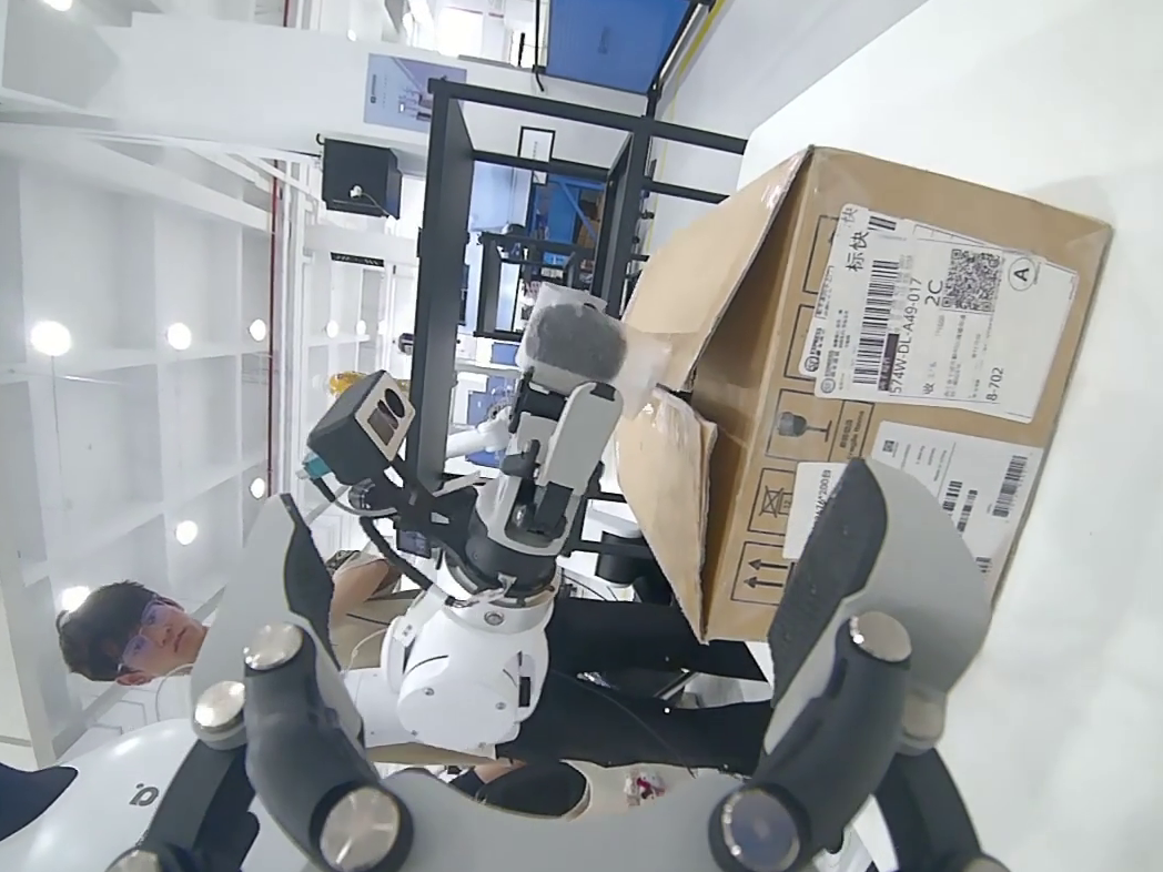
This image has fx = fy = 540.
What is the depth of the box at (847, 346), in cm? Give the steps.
Real span ≈ 23.7 cm
Endpoints: (761, 638), (901, 165)
Span in the image = sqrt((901 - 761)^2 + (638 - 165)^2) = 493 px
Depth = focal length * real span / span in the image = 540 * 23.7 / 493 = 26.0 cm
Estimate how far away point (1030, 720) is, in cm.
24.7
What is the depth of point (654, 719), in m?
0.954
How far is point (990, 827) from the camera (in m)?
0.255
